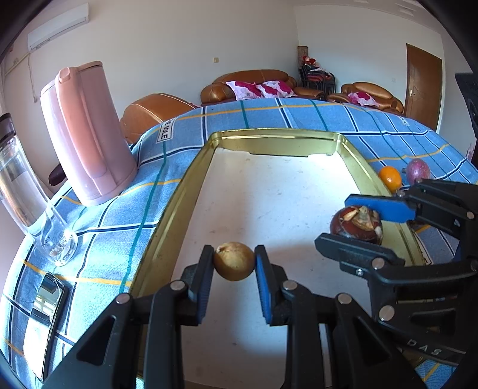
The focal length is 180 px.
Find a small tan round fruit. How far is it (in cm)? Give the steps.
Location: (234, 261)
Opposite edges: (234, 241), (234, 281)
Span in pixels = 281 − 241 = 40 px
Real span ≈ 2.4 cm
Depth = focal length × real span / span in pixels = 180 × 2.4 / 40 = 10.8 cm
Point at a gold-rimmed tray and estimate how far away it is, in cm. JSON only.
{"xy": [191, 176], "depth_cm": 18.4}
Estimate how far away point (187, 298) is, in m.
0.073
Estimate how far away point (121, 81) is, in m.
1.468
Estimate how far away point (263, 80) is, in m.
2.422
